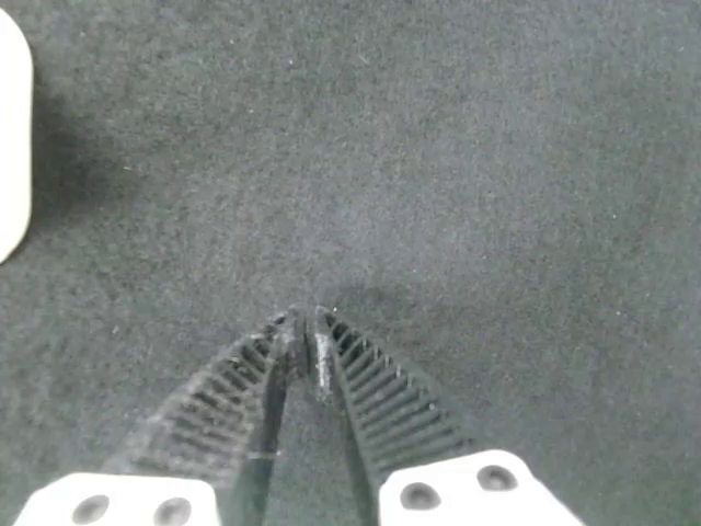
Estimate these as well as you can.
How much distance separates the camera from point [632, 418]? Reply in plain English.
14.7 cm.
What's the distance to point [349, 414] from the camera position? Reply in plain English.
Maybe 9.5 cm.
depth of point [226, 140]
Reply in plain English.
The depth is 13.9 cm.
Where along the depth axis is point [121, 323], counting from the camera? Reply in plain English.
13.5 cm.
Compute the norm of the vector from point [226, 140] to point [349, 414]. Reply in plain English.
Around 8.3 cm.
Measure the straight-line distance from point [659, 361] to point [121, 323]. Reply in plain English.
I'd say 15.5 cm.
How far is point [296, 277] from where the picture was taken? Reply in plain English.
Point [296, 277] sits about 13.9 cm away.
